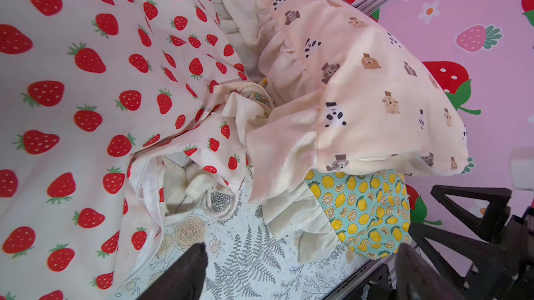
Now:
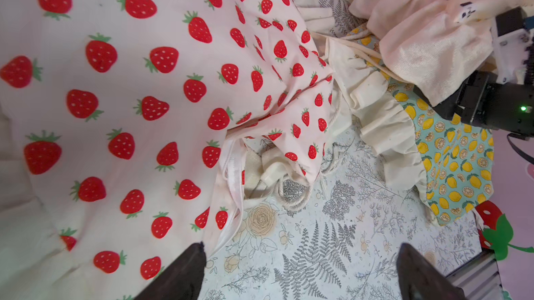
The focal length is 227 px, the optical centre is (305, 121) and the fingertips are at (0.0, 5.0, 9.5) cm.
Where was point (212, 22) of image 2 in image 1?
[105, 52]
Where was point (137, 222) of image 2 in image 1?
[28, 259]
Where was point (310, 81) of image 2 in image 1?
[229, 95]
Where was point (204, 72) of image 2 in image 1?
[98, 102]
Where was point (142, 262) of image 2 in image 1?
[38, 299]
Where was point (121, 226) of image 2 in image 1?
[7, 267]
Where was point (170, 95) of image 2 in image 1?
[58, 127]
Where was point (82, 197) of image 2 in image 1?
out of view
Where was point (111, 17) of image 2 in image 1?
out of view
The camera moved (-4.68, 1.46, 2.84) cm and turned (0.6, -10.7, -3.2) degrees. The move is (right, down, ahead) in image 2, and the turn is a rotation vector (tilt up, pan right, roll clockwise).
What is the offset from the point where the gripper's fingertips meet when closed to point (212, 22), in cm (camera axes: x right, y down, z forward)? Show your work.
Match in image 1: (105, 52)
Lens distortion: small
With the camera's turn undone = (105, 52) rotated by (-0.6, 10.7, 3.2) degrees = (174, 55)
Parallax in x = 174 - 212 = -38 px
Pixels from centre = 174 - 305 = -131 px
Depth = (focal length * move right - pixels from centre * move ahead) / parallax = (227 * (-4.68) - (-131) * 2.84) / (-38) = (-1062.36 - (-372.04)) / (-38) = -690.32 / (-38) = 18.2 cm
Right of the camera: about -7.4 cm
Down from the camera: about -7.4 cm
From the fingertips = (right, down, depth) - fingertips = (-7.4, -7.4, 18.2) - (0.0, 5.0, 9.5) = (-7.4, -12.4, 8.7) cm
Between the fingers? no
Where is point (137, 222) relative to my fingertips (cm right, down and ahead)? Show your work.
Match in image 1: (28, 259)
Lens distortion: small
With the camera's turn undone = (28, 259) rotated by (-0.6, 10.7, 3.2) degrees = (108, 226)
Parallax in x = 108 - 137 = -29 px
Pixels from centre = 108 - 305 = -197 px
Depth = (focal length * move right - pixels from centre * move ahead) / parallax = (227 * (-4.68) - (-197) * 2.84) / (-29) = (-1062.36 - (-559.48)) / (-29) = -502.88 / (-29) = 17.3 cm
Right of the camera: about -12.8 cm
Down from the camera: about 7.2 cm
From the fingertips = (right, down, depth) - fingertips = (-12.8, 7.2, 17.3) - (0.0, 5.0, 9.5) = (-12.8, 2.2, 7.8) cm
Between the fingers? no
